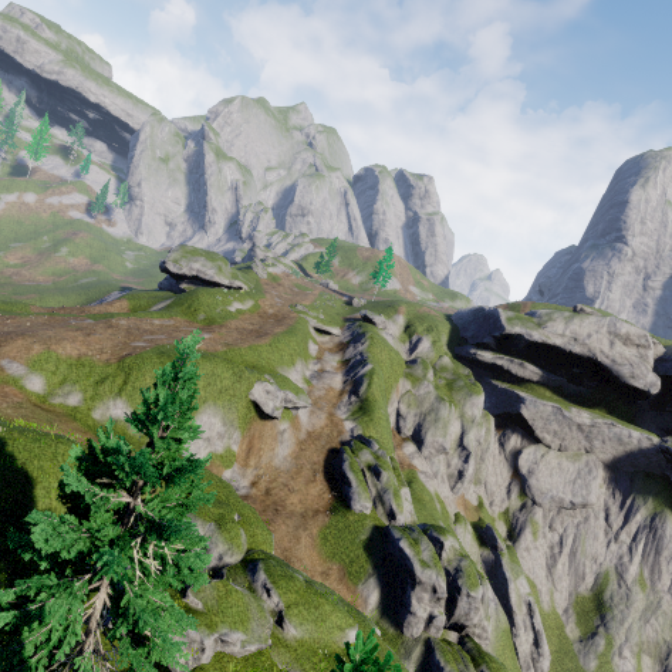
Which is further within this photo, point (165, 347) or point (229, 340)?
point (229, 340)

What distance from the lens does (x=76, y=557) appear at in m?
11.3

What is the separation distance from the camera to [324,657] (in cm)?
2041

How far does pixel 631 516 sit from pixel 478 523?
2000 cm

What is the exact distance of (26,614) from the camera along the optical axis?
11268 millimetres

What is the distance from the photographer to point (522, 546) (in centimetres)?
5829

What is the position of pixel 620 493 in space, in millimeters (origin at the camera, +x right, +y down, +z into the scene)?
(34724, 19217, 62170)

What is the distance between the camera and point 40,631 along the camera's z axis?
11829 millimetres

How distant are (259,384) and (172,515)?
90.3ft

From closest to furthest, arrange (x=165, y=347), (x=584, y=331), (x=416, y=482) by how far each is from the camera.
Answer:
(x=165, y=347)
(x=416, y=482)
(x=584, y=331)

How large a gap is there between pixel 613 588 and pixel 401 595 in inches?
1513

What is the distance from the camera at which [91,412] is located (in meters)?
33.8

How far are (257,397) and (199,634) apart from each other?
23.1 m

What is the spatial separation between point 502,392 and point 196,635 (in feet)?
188

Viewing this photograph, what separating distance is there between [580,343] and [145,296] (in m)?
59.5

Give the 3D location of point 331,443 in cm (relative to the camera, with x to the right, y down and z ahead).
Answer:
(-63, 992, 4344)

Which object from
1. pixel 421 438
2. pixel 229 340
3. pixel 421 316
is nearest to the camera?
pixel 229 340

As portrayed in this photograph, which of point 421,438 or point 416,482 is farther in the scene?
point 421,438

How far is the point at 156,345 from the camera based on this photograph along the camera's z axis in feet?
133

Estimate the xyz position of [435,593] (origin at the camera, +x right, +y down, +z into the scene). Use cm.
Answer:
(610, 1622, 3117)

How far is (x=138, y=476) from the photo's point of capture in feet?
40.8

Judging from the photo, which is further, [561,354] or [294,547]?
[561,354]

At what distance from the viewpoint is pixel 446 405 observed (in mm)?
58988
